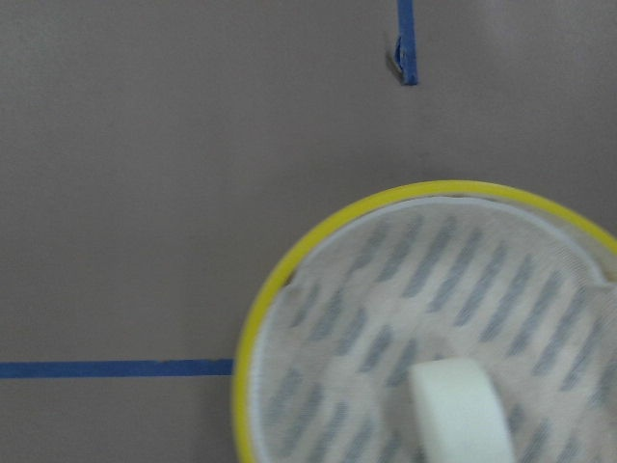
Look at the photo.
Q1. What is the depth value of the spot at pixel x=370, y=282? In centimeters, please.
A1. 24.3 centimeters.

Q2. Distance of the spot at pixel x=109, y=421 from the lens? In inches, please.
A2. 10.7 inches.

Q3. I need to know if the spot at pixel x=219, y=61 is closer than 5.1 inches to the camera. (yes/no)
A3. No.

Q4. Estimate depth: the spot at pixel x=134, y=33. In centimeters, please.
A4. 30.0 centimeters.

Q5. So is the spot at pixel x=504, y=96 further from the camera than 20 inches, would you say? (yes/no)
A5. No.

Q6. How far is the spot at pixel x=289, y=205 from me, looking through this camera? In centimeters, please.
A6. 28.2 centimeters.

